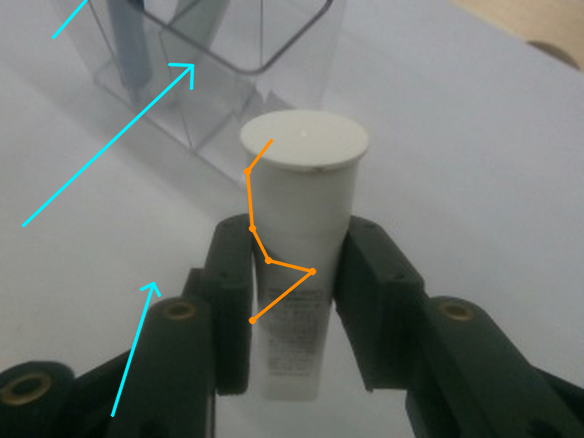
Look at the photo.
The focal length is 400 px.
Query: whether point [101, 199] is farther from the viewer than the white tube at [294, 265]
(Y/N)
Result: Y.
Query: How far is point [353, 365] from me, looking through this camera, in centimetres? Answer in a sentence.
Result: In camera coordinates, point [353, 365] has a depth of 17.6 cm.
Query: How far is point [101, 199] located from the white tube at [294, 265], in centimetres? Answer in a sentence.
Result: The segment joining point [101, 199] and the white tube at [294, 265] has a length of 15.6 cm.
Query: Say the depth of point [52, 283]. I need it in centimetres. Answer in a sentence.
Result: The camera's distance to point [52, 283] comes out to 17.8 cm.
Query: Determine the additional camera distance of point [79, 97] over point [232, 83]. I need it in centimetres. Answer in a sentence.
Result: In this image, point [79, 97] is behind point [232, 83] by roughly 8.9 cm.
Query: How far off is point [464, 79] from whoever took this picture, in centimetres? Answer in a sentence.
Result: The distance between the lens and point [464, 79] is 24.9 cm.
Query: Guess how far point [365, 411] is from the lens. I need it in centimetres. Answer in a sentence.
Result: Point [365, 411] sits 17.0 cm from the camera.
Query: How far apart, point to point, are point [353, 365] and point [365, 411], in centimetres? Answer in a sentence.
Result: The actual distance between point [353, 365] and point [365, 411] is close to 1.9 cm.
